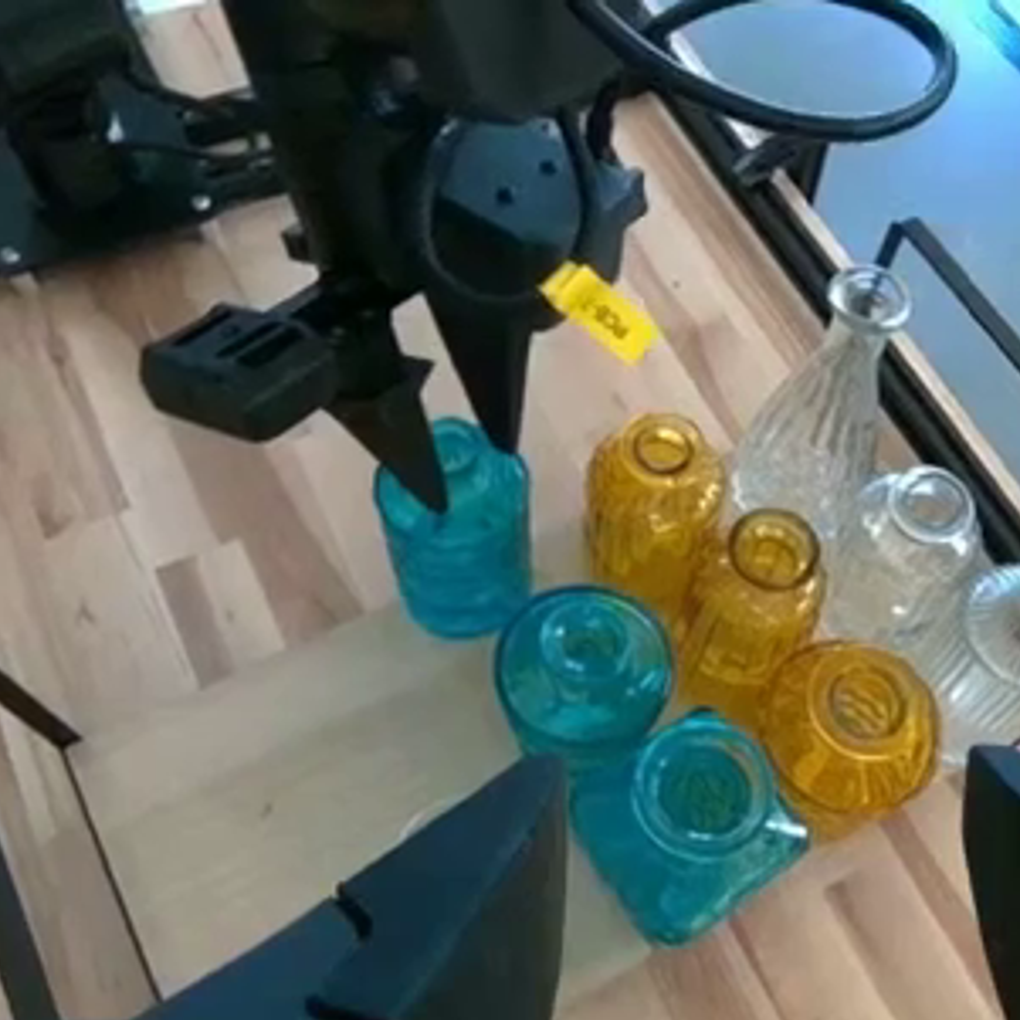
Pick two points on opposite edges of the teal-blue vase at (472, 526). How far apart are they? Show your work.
Actual size ~ 5.7 cm
Endpoints: (385, 530), (527, 524)
Size in the image = sqrt((527 - 385)**2 + (530 - 524)**2) = 142 px
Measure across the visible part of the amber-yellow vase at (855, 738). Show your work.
Actual size ~ 6.8 cm
Endpoints: (814, 648), (888, 811)
Size in the image = sqrt((888 - 814)**2 + (811 - 648)**2) = 179 px
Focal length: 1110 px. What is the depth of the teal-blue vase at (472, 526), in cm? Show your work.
Distance = focal length * actual size / size in the image = 1110 * 5.7 / 142 = 44.6 cm
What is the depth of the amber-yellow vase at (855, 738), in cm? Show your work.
Distance = focal length * actual size / size in the image = 1110 * 6.8 / 179 = 42.2 cm
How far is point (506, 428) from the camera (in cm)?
42.5
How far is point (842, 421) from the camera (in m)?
0.485
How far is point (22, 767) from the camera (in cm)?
50.6
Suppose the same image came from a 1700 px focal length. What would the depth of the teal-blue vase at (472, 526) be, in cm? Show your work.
Distance = focal length * actual size / size in the image = 1700 * 5.7 / 142 = 68.2 cm
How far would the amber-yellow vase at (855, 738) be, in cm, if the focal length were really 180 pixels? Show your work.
Distance = focal length * actual size / size in the image = 180 * 6.8 / 179 = 6.8 cm
